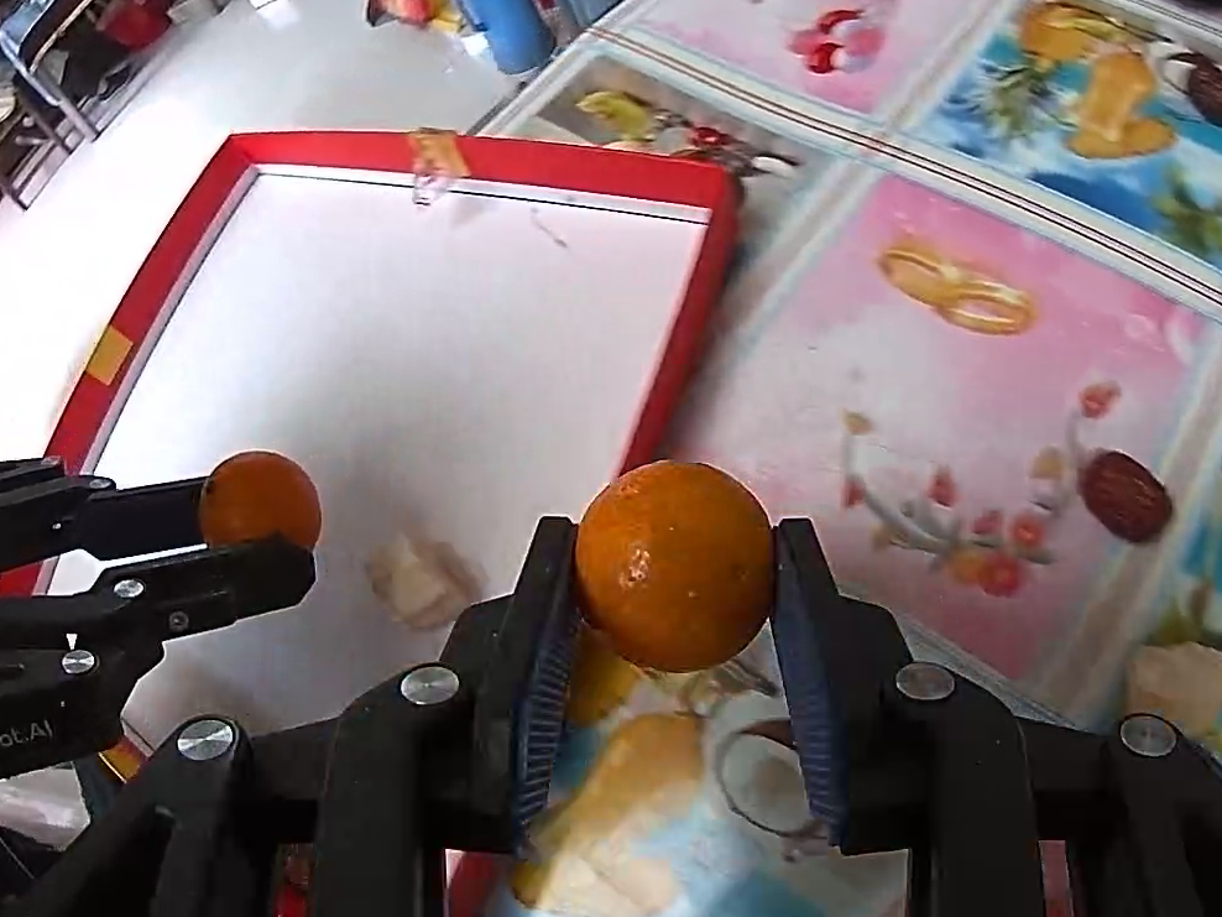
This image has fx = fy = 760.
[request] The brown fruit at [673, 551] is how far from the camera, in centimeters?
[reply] 10.3 centimeters.
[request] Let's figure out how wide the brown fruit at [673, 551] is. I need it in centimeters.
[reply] Looks like 2.9 centimeters.
